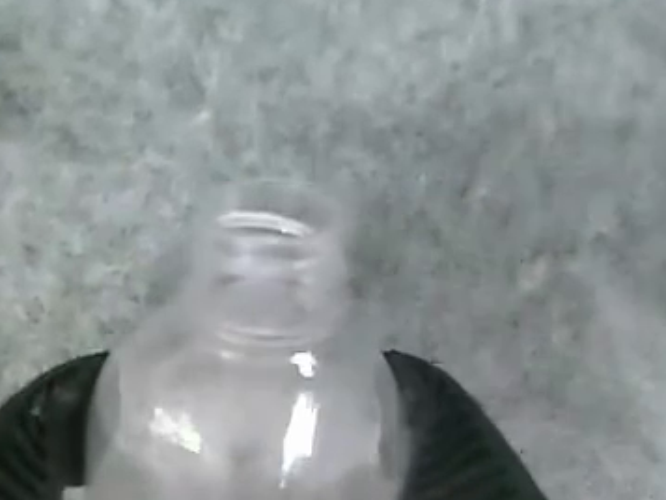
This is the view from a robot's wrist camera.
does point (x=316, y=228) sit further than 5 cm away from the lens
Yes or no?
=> Yes.
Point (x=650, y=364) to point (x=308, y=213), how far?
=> 6.2 cm.
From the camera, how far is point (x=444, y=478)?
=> 10.3 cm.
